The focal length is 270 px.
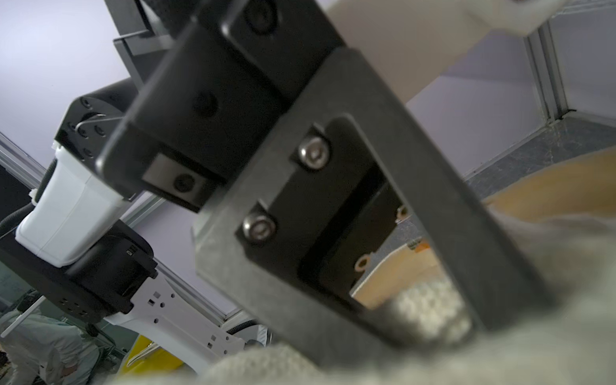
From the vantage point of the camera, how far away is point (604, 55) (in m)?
0.438

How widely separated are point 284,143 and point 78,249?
0.991ft

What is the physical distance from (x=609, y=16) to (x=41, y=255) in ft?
2.673

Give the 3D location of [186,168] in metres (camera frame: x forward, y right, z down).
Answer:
(0.080, -0.036, -0.007)

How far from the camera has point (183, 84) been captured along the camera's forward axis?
65 millimetres

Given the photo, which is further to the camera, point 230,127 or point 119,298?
point 119,298

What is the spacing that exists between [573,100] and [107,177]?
802 mm

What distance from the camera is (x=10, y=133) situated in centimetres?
60.9

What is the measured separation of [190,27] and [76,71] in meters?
0.692

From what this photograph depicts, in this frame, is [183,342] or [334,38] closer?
[334,38]

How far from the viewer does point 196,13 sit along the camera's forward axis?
6.6 centimetres

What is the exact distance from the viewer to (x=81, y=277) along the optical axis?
0.984 feet

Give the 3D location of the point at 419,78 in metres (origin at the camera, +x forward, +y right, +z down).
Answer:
(0.093, 0.040, -0.038)

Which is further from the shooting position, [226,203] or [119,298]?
[119,298]

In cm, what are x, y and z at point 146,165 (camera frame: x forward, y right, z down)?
(7.6, -4.5, -0.7)

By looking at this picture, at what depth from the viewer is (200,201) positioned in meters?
0.086

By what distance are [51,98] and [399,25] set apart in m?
0.763

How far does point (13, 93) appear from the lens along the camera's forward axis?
0.575 m

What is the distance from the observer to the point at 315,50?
0.067 m

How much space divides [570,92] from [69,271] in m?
0.892

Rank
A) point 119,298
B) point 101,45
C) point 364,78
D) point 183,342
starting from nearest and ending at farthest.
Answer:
point 364,78, point 119,298, point 183,342, point 101,45

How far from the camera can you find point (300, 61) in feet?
0.218

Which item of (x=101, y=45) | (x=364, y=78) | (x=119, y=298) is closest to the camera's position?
(x=364, y=78)
